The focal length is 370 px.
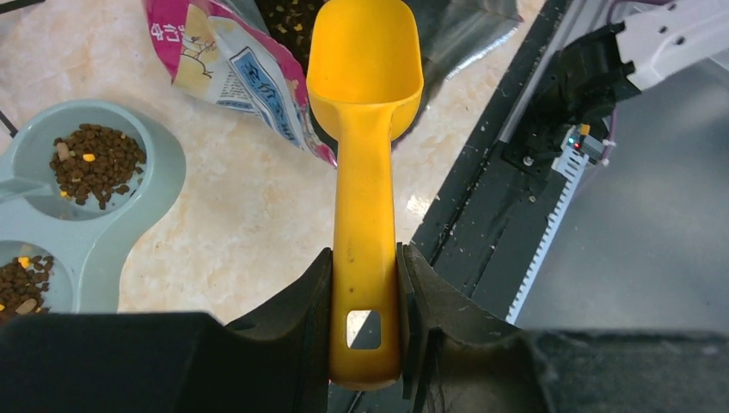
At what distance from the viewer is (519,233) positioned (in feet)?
1.614

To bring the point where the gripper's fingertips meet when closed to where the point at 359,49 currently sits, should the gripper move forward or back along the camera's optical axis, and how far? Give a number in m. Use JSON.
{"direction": "forward", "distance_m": 0.053}

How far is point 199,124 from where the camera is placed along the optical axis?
17.75 inches

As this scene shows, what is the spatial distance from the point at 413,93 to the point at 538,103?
396 mm

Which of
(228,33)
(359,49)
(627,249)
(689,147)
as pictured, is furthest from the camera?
(689,147)

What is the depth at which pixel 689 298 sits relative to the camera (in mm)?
520

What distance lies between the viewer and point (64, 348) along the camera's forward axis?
32 millimetres

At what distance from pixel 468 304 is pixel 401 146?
0.411 meters

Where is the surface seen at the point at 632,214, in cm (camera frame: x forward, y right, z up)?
(52.7, 37.5, -1.2)

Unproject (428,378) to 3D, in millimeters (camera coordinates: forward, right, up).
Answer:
(71, 11, -33)

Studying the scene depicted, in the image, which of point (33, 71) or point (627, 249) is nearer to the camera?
point (33, 71)

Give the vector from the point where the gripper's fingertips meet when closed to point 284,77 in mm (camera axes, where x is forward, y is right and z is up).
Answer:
(92, -56, 103)

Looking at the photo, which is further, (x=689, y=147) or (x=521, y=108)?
(x=689, y=147)

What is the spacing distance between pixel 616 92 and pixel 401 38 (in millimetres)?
323

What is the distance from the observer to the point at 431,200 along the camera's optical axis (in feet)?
1.591

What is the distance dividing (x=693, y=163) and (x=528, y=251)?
1.047ft

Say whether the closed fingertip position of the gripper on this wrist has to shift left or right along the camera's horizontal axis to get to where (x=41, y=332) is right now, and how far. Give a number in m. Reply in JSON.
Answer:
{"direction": "left", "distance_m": 0.029}

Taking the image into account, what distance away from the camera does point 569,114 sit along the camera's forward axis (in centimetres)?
46.2

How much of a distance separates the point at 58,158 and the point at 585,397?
515 mm

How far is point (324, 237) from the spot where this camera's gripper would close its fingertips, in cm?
31.1

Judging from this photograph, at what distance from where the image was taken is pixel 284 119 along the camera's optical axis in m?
0.283

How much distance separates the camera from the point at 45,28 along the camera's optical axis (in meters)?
0.439

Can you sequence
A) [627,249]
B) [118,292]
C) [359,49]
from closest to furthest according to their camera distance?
[359,49] → [118,292] → [627,249]

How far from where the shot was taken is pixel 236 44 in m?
0.243

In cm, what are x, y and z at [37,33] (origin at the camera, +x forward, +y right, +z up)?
(43.7, -39.5, 20.6)

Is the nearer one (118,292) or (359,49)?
(359,49)

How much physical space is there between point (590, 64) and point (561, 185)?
0.172 meters
